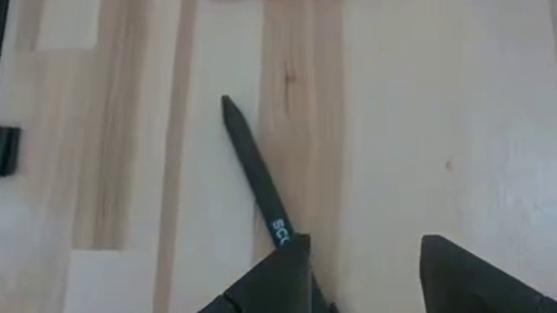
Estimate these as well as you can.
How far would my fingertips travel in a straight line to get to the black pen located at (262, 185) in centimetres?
10.9
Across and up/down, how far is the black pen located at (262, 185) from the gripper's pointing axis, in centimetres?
left 3.6, down 2.5
